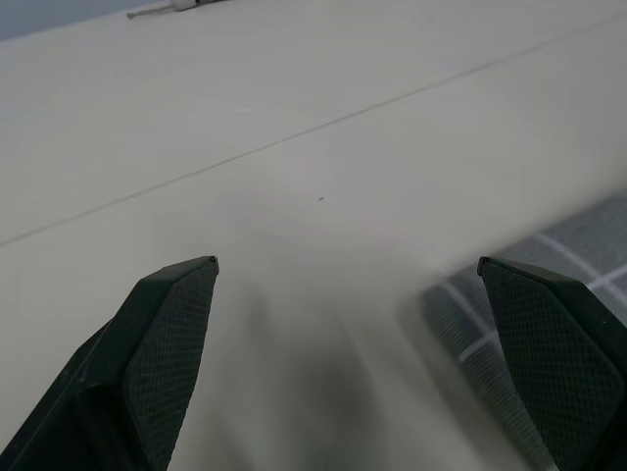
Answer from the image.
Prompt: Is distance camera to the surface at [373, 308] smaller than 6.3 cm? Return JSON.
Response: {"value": false}

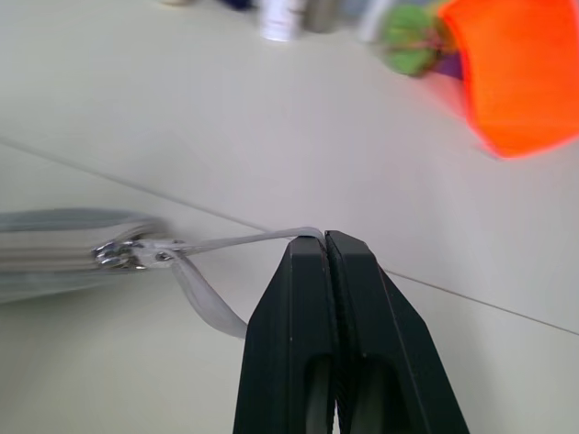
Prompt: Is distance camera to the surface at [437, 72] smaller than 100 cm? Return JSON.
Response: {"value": true}

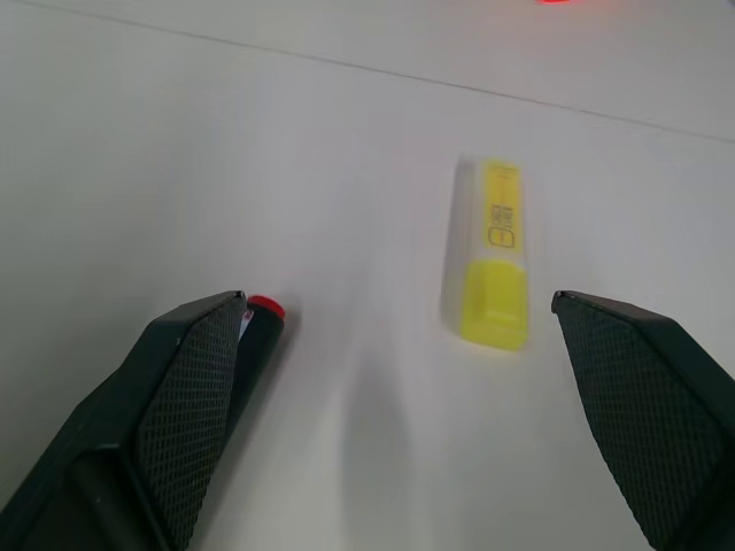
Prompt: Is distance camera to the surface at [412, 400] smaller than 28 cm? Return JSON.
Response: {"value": true}

